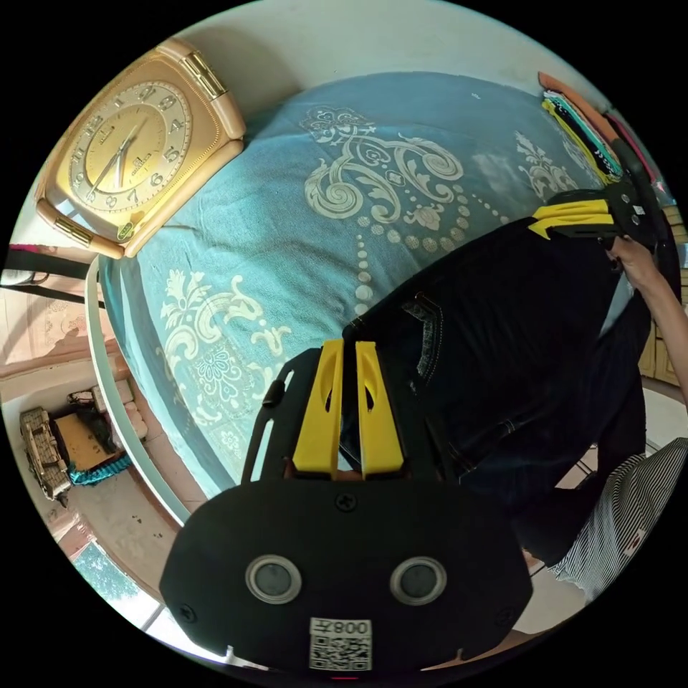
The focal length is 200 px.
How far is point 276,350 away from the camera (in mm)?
291

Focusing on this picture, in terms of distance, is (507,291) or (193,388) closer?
(507,291)

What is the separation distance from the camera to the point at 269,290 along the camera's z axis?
28.0cm

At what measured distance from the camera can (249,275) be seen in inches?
11.00

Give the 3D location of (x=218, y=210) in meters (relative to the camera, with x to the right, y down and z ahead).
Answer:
(-0.229, -0.250, 0.266)

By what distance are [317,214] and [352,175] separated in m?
0.090

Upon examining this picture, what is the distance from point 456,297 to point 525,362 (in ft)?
0.559

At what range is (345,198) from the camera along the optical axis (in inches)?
9.95

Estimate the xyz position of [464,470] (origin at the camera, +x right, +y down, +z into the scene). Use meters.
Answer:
(0.188, 0.191, 0.255)

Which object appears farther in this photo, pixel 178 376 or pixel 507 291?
pixel 178 376

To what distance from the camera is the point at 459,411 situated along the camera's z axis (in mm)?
263

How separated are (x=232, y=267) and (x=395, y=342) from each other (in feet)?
0.907

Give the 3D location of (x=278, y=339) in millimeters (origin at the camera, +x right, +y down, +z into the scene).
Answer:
(-100, -16, 288)

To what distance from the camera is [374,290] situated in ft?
0.884

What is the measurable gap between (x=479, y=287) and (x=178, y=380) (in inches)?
21.45

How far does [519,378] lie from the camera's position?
25.4cm

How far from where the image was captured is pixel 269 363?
0.964 ft

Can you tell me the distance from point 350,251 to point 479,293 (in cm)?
19.3

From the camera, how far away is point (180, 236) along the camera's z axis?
0.277m

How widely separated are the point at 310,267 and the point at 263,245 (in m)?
0.088
